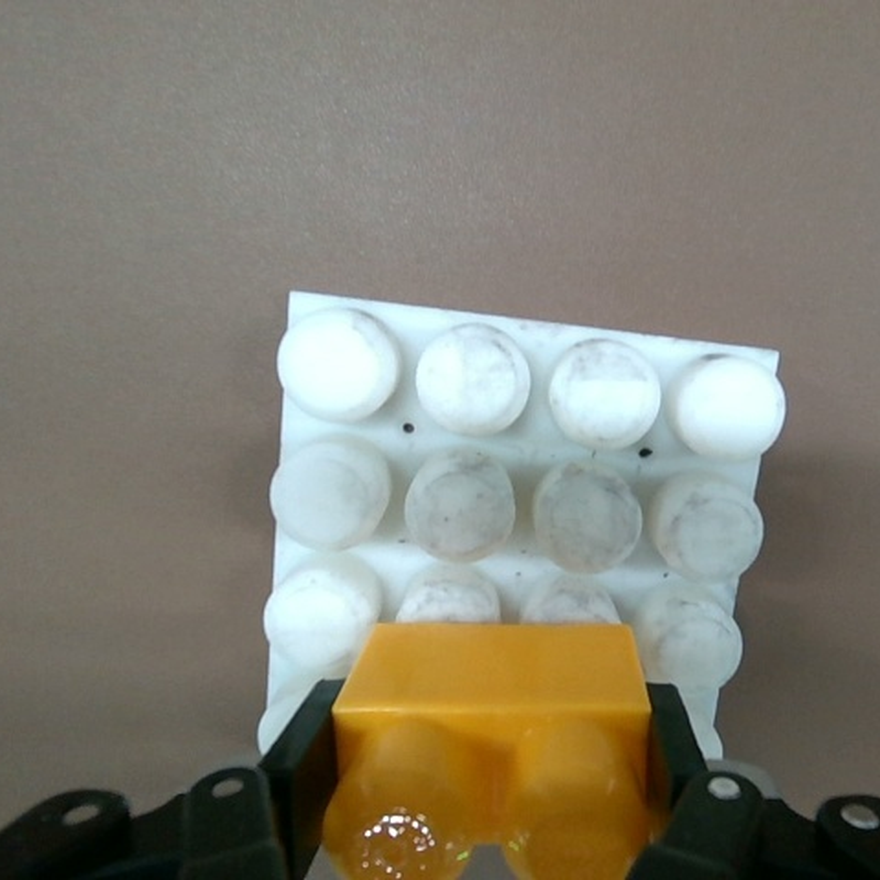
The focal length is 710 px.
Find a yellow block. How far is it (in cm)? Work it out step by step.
Position in the image: (484, 734)
Edges: (486, 841), (489, 625)
Size in the image = √((489 - 486)² + (841 - 625)²) = 216 px
Actual size ≈ 4.7 cm
Depth = focal length × actual size / size in the image = 710 × 4.7 / 216 = 15.4 cm
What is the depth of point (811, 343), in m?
0.197
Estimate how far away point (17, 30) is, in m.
0.167
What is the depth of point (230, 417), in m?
0.188
